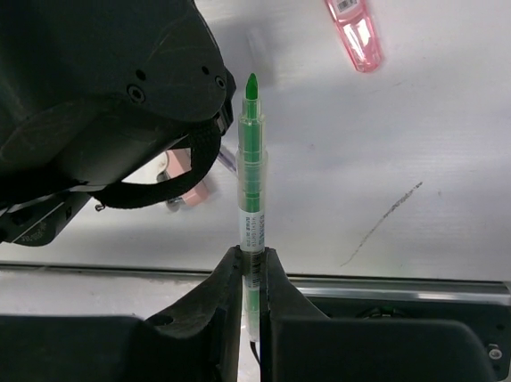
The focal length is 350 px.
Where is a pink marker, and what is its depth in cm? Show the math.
Location: (350, 13)
Edge pixels: (341, 38), (371, 25)
Size in pixels = √((371 - 341)² + (38 - 25)²) = 33 px
Physical size ≈ 2.3 cm
Distance = focal length · physical size / size in pixels = 350 · 2.3 / 33 = 24.4 cm
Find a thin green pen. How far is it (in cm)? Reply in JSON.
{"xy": [251, 155], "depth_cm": 10.8}
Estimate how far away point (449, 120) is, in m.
0.264
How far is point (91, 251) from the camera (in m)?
0.392
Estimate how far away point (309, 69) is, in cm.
27.8
